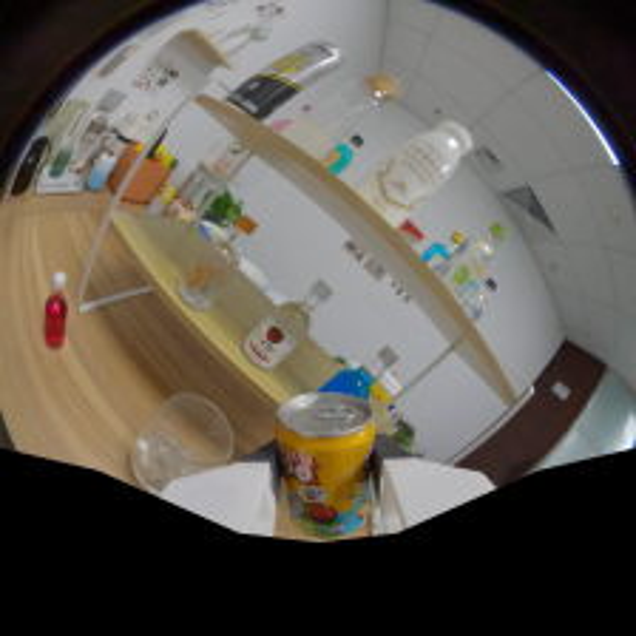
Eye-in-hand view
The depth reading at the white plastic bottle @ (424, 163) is 16.2 centimeters.
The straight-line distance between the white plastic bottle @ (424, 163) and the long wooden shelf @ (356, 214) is 8.0 centimeters.
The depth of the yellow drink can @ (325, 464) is 8.8 centimeters.
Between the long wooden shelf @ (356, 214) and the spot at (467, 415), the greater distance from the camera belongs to the spot at (467, 415).
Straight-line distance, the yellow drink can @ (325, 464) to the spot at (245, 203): 219.8 centimeters.
